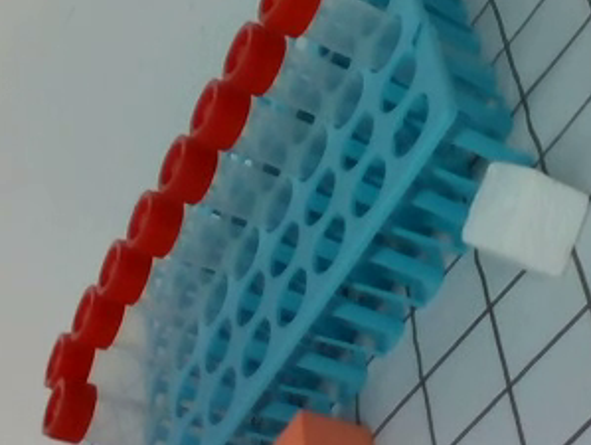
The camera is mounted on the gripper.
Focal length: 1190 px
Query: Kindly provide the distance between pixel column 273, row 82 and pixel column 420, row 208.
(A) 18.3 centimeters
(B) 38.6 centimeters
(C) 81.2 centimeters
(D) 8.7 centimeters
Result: D
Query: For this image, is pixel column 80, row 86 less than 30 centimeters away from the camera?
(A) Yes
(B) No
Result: B
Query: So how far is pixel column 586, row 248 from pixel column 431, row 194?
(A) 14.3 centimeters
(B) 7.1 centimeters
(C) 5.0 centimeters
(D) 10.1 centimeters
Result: B
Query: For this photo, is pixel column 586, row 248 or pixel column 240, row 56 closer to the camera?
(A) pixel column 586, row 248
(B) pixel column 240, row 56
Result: A
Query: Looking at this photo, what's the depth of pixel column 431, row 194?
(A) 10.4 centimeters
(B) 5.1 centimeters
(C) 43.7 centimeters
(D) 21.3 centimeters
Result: C
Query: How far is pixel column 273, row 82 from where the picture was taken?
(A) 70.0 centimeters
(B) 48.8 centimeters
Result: B
